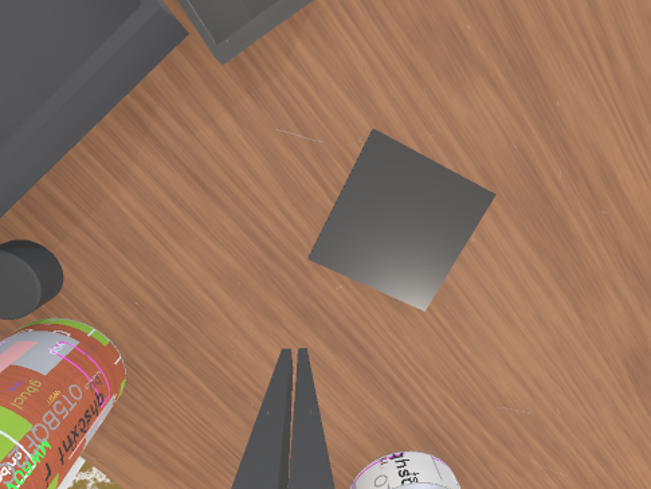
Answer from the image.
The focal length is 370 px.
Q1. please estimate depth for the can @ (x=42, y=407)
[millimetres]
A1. 170

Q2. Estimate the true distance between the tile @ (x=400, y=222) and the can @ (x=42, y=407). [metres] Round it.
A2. 0.20

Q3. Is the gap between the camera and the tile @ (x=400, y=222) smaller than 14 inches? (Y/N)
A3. Y

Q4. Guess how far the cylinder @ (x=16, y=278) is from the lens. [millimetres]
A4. 196

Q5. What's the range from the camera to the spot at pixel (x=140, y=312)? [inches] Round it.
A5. 9

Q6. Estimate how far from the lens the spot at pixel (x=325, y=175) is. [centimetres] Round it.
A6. 22

